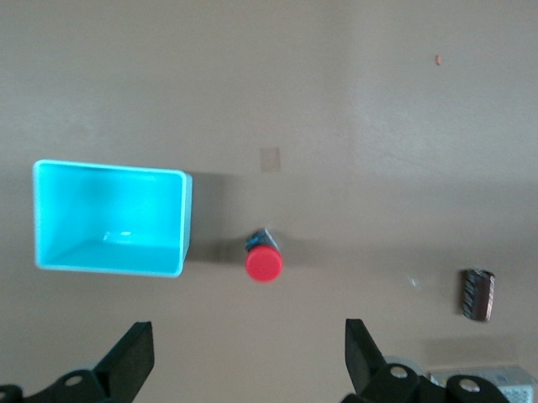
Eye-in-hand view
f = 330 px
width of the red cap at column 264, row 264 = 0.037 m
